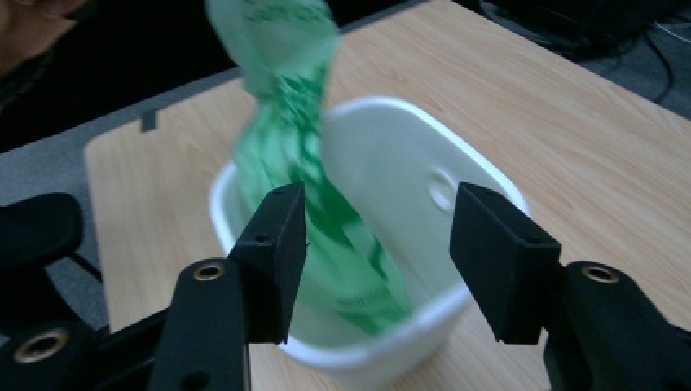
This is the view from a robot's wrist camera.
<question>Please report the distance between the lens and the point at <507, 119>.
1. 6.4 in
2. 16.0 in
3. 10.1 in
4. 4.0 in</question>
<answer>2.</answer>
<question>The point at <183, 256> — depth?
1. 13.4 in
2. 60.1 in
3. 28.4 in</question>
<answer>1.</answer>
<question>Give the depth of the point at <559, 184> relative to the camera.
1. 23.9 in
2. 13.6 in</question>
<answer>2.</answer>
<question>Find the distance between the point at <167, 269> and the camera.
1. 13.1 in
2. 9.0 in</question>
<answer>1.</answer>
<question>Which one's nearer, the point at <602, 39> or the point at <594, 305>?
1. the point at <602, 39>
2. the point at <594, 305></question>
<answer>2.</answer>
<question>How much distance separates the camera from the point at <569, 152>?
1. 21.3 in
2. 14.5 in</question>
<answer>2.</answer>
